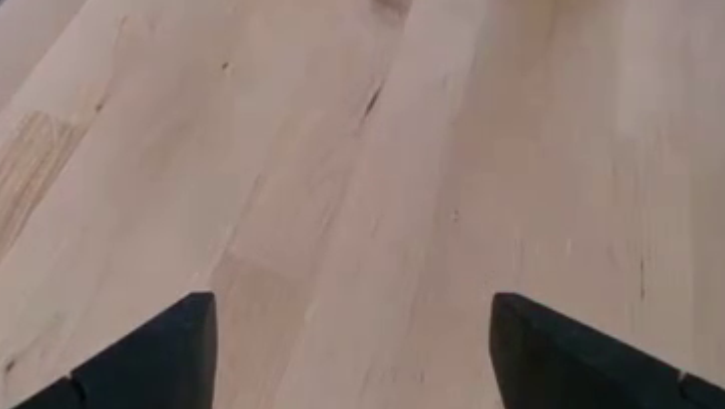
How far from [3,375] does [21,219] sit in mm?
77

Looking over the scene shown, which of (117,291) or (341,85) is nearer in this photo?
(117,291)

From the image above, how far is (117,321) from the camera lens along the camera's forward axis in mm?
282

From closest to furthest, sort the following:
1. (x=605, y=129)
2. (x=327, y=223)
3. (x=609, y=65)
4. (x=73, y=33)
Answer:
(x=327, y=223)
(x=73, y=33)
(x=605, y=129)
(x=609, y=65)

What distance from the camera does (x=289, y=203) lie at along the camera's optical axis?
333 millimetres

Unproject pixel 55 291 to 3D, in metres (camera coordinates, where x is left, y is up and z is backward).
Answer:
(0.140, -0.040, -0.283)

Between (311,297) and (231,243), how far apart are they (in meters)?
0.048

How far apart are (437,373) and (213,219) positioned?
13.0cm

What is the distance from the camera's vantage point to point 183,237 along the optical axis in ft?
1.020

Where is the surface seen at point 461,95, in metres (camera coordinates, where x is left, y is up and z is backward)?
(-0.058, 0.066, -0.399)

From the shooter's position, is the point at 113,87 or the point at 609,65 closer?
the point at 113,87

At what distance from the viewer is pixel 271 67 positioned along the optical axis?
0.380 metres

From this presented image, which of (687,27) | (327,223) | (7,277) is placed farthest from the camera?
(687,27)

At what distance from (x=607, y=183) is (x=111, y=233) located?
274 mm

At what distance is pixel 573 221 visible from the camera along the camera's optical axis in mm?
365

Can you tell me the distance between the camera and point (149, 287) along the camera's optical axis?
0.294 m

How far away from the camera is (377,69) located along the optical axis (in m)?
0.396

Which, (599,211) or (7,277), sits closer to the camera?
(7,277)

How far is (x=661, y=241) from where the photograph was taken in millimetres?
370

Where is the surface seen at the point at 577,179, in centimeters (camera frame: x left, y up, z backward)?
(-12.1, 1.4, -38.2)

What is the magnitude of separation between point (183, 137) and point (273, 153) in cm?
4.9

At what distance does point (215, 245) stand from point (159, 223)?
30mm

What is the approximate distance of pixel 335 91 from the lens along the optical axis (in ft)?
1.249
